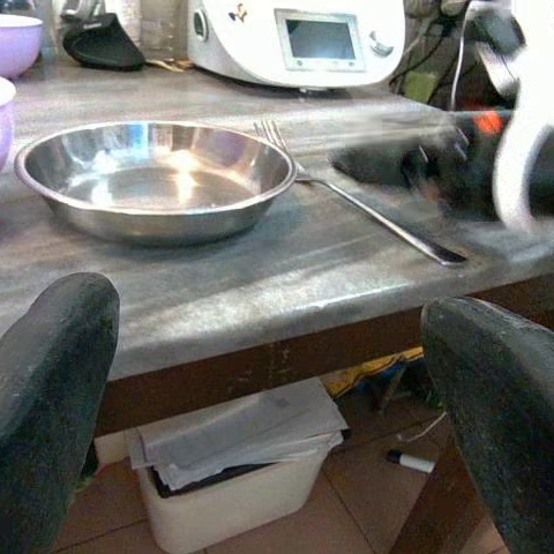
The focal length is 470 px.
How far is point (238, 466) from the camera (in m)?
0.70
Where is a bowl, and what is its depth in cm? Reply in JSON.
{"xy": [152, 173], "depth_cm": 30.4}
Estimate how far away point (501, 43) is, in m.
0.24
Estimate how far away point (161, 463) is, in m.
0.66
